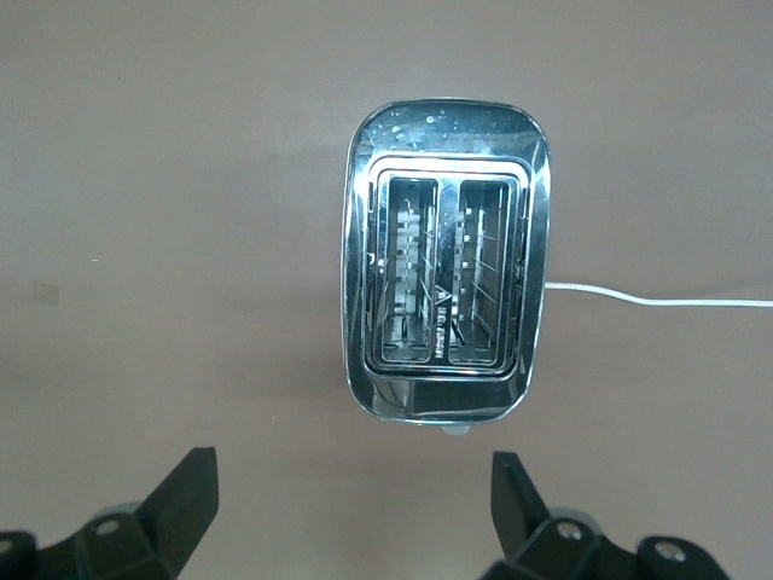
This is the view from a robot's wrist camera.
gripper centering move for the toaster at pixel x=445, y=279 = right: 55 millimetres / up: 47 millimetres
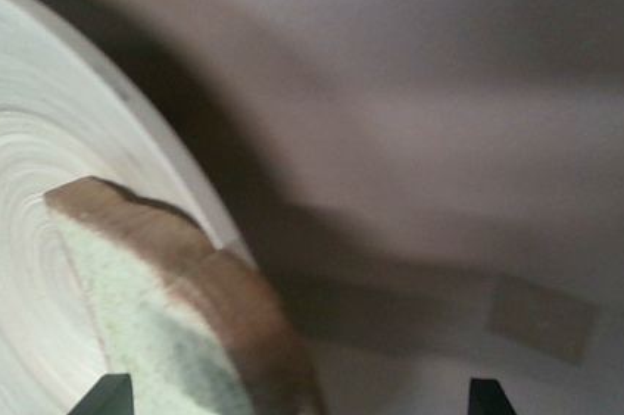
gripper centering move for the bread at pixel x=156, y=337 = left: 46 millimetres / up: 12 millimetres
